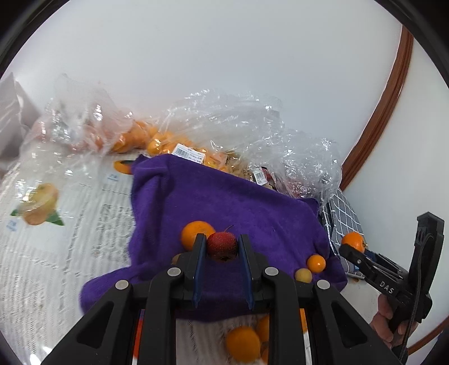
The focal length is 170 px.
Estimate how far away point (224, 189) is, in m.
0.299
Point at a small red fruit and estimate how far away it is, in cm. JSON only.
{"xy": [222, 245], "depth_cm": 11.2}
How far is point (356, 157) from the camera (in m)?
0.546
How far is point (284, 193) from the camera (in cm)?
37.6
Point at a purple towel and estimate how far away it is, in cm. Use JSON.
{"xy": [238, 202], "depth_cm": 30.6}
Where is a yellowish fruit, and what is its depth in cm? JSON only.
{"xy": [304, 275], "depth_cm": 21.0}
